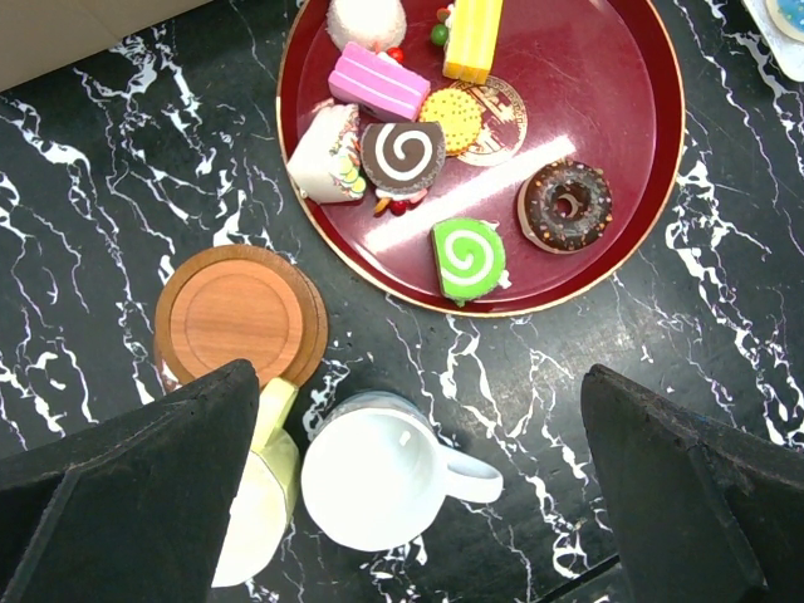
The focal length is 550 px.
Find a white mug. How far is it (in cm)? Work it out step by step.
Position in the image: (382, 474)
Opposite edges: (345, 546), (432, 432)
Span in the image = √((432 - 345)² + (546 - 432)²) = 143 px
True span ≈ 8.6 cm
Distance = focal length × true span / span in the image = 550 × 8.6 / 143 = 33.1 cm
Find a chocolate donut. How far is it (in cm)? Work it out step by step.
Position in the image: (567, 181)
Opposite edges: (518, 206), (611, 206)
Span in the image = 611 - 518 = 93 px
True span ≈ 6.7 cm
Distance = focal length × true span / span in the image = 550 × 6.7 / 93 = 39.6 cm
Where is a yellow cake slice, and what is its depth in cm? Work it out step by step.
Position in the image: (474, 28)
Opposite edges: (450, 35), (495, 43)
Span in the image = √((495 - 450)² + (43 - 35)²) = 46 px
True span ≈ 3.3 cm
Distance = focal length × true span / span in the image = 550 × 3.3 / 46 = 39.5 cm
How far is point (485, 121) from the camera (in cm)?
41.6
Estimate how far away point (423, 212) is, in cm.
41.2
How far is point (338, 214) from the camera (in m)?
0.407
